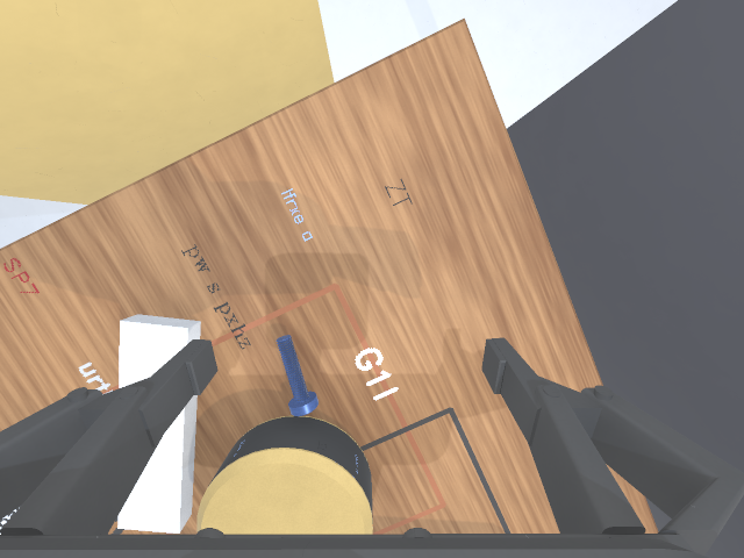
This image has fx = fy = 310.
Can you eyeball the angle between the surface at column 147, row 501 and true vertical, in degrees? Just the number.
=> 90
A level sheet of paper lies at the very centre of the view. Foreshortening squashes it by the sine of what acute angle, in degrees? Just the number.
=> 82
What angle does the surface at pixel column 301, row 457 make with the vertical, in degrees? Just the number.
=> 44
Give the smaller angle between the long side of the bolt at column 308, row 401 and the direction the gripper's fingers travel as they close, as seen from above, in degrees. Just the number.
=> 76
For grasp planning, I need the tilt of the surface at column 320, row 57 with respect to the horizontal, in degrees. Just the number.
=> 90
